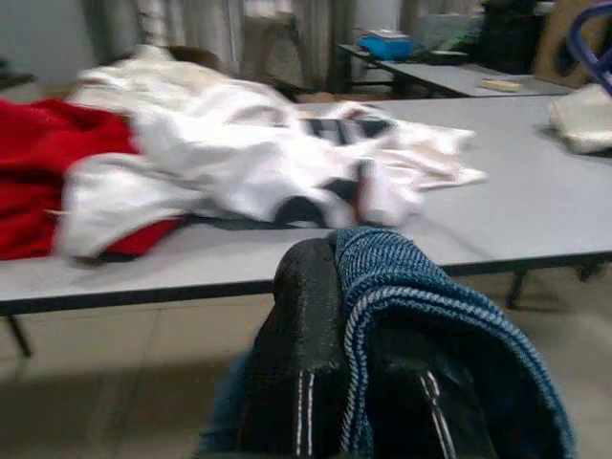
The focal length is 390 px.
Operator: Quick one: depth of the point at (318, 218)? Report lengths in cm.
Robot: It's 37.9 cm away.
Operator: How far is the point at (339, 145) from where the picture was taken? Report lengths in cm.
Robot: The camera is 50.3 cm from the point at (339, 145).
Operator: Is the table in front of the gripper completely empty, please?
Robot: No, there is cloth piled on it.
Operator: More than 10 cm between the camera and the denim at (421, 305)?
Robot: Nope.
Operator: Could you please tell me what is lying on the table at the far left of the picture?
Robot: A red piece of cloth
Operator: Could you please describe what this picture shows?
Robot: A black gripper holds a piece of blue denim-like fabric in front of a table with white, red and dark cloth piled on it, in an indoor room.
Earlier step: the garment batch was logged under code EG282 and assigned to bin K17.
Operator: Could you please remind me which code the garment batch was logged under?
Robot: The garment batch was logged under code EG282.
